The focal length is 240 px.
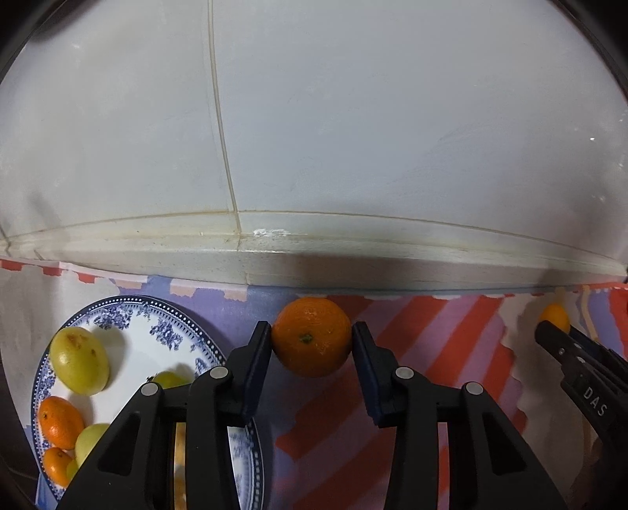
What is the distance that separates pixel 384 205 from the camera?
0.439ft

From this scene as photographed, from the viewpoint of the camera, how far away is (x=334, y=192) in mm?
130

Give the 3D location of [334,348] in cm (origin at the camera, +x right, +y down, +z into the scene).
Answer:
(1.0, 3.6, 10.3)

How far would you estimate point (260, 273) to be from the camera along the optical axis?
15.9 cm

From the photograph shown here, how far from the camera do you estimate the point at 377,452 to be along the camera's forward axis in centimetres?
10.4

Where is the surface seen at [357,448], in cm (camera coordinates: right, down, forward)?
(2.6, 10.3, 10.6)

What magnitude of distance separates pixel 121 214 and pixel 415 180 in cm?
20.3

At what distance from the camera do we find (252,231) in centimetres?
15.1

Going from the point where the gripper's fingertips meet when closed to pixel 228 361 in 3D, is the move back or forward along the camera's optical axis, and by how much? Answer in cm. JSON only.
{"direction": "back", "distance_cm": 4.5}

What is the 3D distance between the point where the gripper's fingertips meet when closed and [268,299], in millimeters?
45

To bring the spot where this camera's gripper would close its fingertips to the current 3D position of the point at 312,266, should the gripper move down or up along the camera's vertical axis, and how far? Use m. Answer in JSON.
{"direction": "up", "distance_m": 0.035}

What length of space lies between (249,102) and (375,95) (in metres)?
0.06

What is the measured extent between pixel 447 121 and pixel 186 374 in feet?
0.66

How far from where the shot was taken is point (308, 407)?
12.3cm

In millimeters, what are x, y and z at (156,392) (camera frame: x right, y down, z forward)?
(-52, 43, 61)

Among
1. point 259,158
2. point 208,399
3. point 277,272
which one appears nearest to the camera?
point 208,399

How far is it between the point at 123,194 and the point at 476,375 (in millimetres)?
281

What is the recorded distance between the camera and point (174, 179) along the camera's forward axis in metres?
0.12

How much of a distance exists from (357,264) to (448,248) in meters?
0.07

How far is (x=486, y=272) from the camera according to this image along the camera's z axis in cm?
15.0

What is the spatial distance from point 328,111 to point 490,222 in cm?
13.2

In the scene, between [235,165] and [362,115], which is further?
[235,165]

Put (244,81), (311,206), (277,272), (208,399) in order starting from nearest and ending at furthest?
1. (208,399)
2. (244,81)
3. (311,206)
4. (277,272)

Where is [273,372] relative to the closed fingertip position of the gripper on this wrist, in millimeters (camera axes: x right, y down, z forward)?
(-23, 30, 6)

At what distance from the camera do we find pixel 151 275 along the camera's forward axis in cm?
16.4

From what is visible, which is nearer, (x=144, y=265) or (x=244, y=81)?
(x=244, y=81)

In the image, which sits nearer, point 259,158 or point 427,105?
point 427,105
